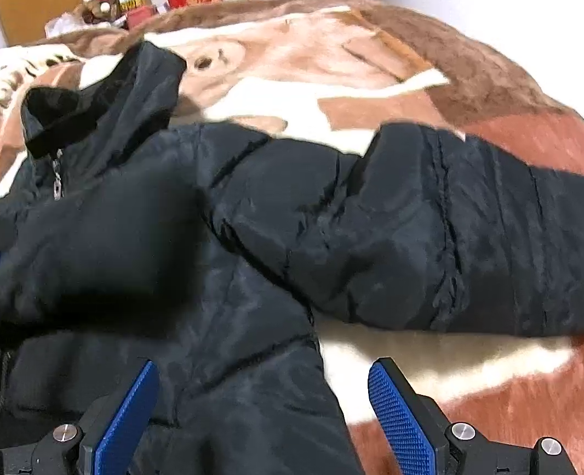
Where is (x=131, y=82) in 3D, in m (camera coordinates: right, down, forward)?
(-0.179, -0.185, 0.328)

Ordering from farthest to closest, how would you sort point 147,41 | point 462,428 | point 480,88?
point 480,88 → point 147,41 → point 462,428

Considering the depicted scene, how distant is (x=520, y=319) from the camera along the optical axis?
6.91 inches

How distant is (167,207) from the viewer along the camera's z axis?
225 mm

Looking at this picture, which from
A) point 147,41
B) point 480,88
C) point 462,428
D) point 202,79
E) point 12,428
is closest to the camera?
point 462,428

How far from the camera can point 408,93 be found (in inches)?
16.31

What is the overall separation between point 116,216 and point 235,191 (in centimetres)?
8.9

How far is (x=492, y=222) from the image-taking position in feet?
0.61

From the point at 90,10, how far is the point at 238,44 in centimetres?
175.4

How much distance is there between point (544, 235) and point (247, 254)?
0.21m

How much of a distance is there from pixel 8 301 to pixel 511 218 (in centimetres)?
36.4

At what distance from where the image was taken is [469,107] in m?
0.36

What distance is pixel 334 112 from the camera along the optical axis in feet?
1.31

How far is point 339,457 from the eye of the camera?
13.1cm

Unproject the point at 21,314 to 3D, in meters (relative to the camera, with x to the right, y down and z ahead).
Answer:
(-0.201, 0.051, 0.187)

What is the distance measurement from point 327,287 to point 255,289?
47 mm

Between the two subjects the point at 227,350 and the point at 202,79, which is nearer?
the point at 227,350

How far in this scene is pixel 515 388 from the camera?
0.17 m

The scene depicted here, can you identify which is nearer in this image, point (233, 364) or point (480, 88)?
point (233, 364)

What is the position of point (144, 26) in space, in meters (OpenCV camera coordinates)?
(-0.440, -0.691, 0.847)

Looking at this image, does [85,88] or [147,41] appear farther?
[85,88]

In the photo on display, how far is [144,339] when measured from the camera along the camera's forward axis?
184 mm
